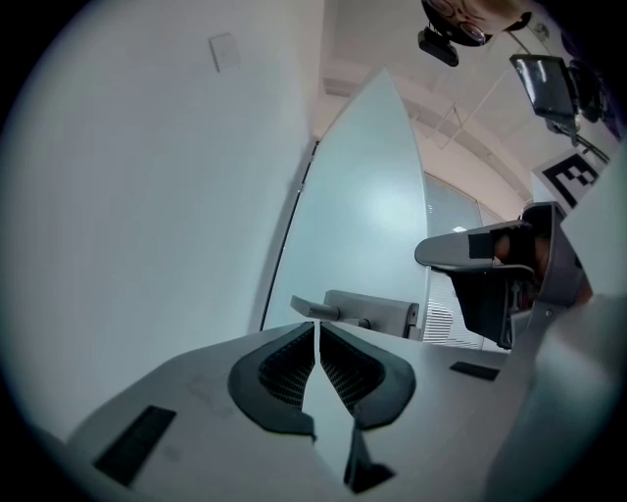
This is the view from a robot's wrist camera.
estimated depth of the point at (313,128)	117.8 cm
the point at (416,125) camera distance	142.9 cm
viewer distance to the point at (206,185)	30.3 cm
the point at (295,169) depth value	101.1 cm
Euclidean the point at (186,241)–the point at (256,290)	62.2 cm
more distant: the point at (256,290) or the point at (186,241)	The point at (256,290)
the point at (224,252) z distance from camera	46.4 cm
